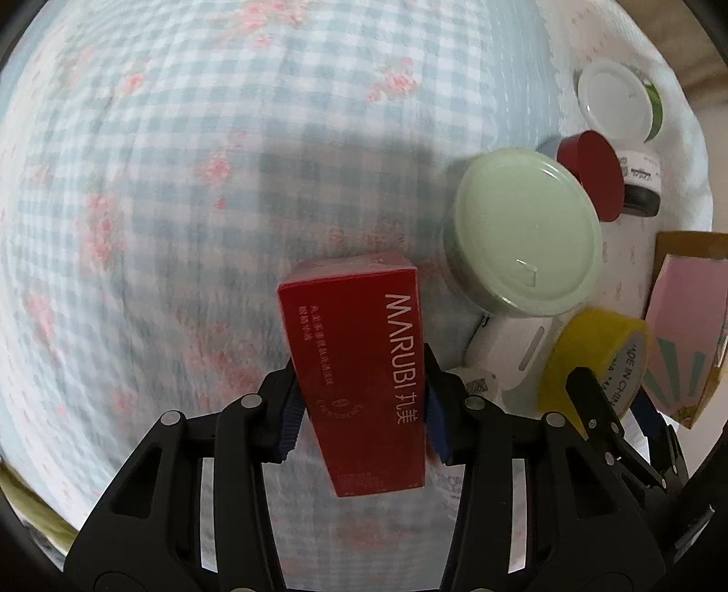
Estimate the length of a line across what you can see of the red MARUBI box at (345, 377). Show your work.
Real span ~ 4.2 cm
Endpoints: (298, 383), (424, 368)
Apparent span = sqrt((424 - 298)**2 + (383 - 368)**2) = 127 px
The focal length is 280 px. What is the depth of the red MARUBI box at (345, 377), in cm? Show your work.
Distance from the camera = focal length * real span / apparent span = 280 * 4.2 / 127 = 9.3 cm
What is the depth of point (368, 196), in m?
0.12
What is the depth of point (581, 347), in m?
0.13
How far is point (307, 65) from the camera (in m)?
0.11
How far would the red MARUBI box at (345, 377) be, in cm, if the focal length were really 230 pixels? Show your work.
Distance from the camera = focal length * real span / apparent span = 230 * 4.2 / 127 = 7.6 cm
